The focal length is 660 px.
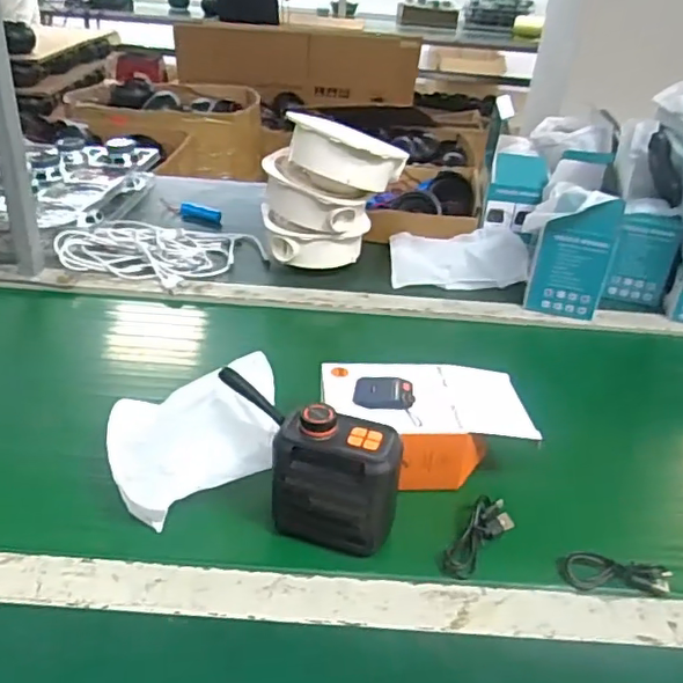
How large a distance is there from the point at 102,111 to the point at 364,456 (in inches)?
71.52

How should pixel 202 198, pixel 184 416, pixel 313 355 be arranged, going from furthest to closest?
1. pixel 202 198
2. pixel 313 355
3. pixel 184 416

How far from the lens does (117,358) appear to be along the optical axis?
0.865 metres

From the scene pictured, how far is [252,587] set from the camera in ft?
1.475

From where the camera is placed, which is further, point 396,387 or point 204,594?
point 396,387

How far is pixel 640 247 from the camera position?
0.861m

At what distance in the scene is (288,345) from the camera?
933 mm

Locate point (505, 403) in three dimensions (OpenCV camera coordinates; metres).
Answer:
(0.140, 0.053, 0.562)

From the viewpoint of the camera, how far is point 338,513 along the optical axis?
0.471 metres

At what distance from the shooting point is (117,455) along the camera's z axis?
0.511 meters

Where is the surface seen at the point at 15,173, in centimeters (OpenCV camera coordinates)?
(-36.9, -19.1, 74.5)

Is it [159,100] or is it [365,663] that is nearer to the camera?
[365,663]

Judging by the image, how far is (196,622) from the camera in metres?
0.421

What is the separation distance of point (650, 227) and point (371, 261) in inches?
14.62

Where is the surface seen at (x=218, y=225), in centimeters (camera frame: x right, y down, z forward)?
(-19.3, -18.2, 103.0)

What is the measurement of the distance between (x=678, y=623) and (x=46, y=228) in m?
0.838

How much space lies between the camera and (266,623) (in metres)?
0.425

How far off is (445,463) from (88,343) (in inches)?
21.36

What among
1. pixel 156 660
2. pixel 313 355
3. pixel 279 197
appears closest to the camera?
pixel 156 660

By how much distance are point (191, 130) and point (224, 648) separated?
173.6 cm

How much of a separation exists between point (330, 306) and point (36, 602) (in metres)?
0.481

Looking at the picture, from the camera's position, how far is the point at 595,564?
0.484m

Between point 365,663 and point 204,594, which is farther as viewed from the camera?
point 204,594
